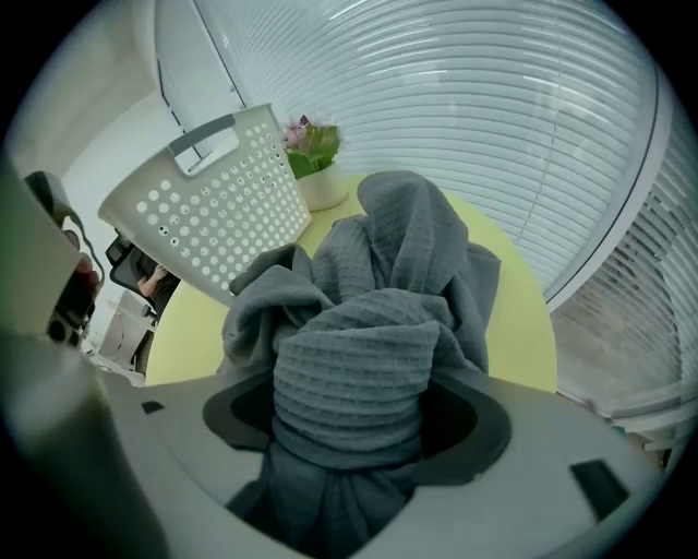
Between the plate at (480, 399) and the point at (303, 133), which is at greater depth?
I can't answer that: there isn't a plate in the photo.
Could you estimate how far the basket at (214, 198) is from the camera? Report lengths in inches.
5.7in
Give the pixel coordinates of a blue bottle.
I can't see the blue bottle here.
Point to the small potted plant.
(317, 164)
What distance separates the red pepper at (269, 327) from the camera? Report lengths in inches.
This image doesn't seem to have a red pepper in it.
